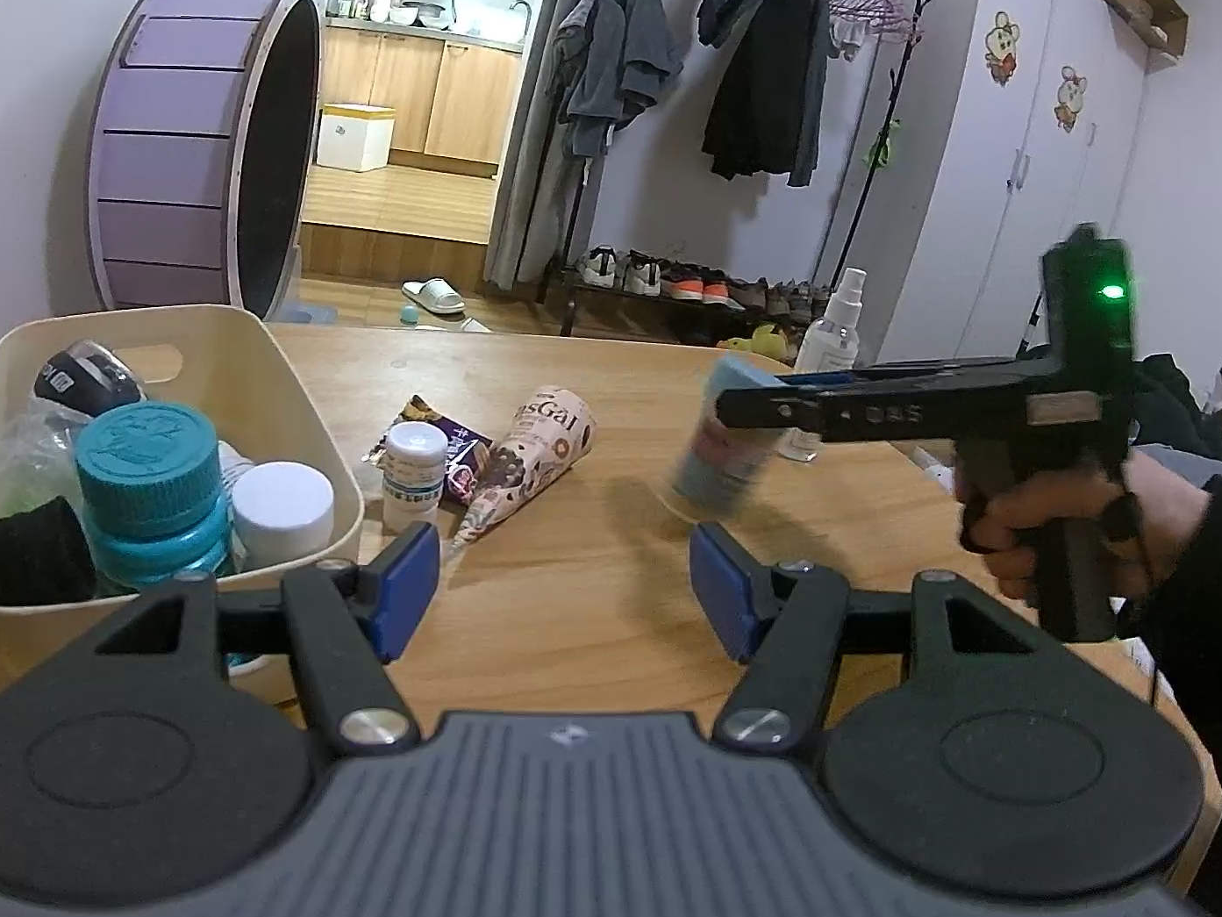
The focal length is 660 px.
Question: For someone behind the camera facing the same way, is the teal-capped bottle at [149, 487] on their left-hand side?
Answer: yes

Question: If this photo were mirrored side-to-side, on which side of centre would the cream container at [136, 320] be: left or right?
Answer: right

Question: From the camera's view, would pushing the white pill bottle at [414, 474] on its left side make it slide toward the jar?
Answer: yes

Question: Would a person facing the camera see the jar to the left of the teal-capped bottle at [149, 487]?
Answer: yes

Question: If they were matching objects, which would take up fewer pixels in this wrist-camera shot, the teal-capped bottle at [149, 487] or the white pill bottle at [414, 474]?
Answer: the white pill bottle

